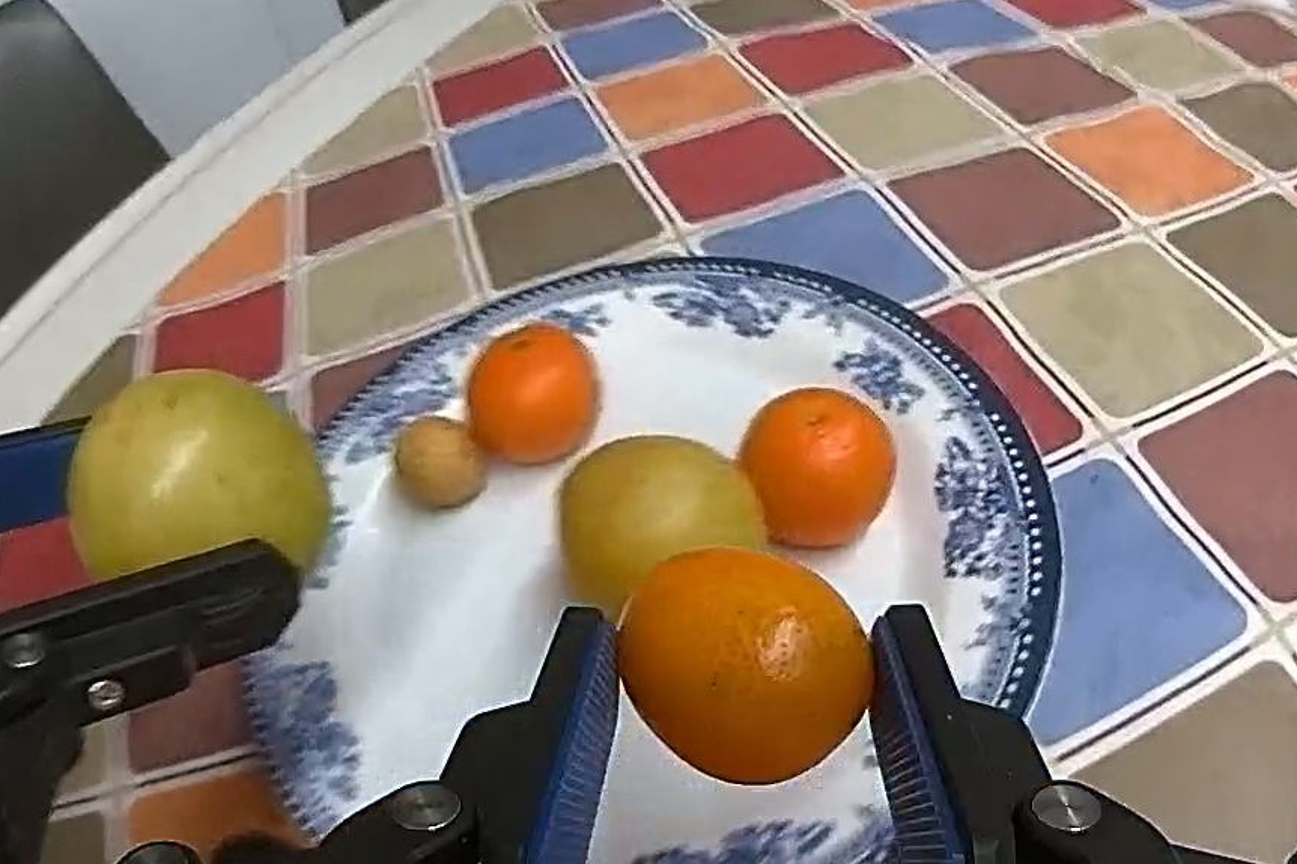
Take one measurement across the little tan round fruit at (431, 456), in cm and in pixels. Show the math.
Physical span ≈ 2.7 cm
Edges: (412, 423), (461, 506)
Span in pixels = √((461 − 412)² + (506 − 423)²) = 96 px
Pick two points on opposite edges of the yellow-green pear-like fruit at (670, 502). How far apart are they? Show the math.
Physical span ≈ 4.5 cm
Edges: (561, 553), (741, 470)
Span in pixels = √((741 − 561)² + (553 − 470)²) = 198 px
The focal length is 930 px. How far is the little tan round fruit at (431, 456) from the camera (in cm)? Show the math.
Depth = focal length × physical span / span in pixels = 930 × 2.7 / 96 = 26.2 cm
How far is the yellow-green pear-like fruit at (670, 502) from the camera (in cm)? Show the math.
Depth = focal length × physical span / span in pixels = 930 × 4.5 / 198 = 21.1 cm
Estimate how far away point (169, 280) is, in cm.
37.5
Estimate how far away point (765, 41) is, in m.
0.455
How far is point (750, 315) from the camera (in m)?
0.291
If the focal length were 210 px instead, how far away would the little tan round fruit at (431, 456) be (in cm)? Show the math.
Depth = focal length × physical span / span in pixels = 210 × 2.7 / 96 = 5.9 cm
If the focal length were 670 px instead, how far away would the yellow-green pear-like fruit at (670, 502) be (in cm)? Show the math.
Depth = focal length × physical span / span in pixels = 670 × 4.5 / 198 = 15.2 cm
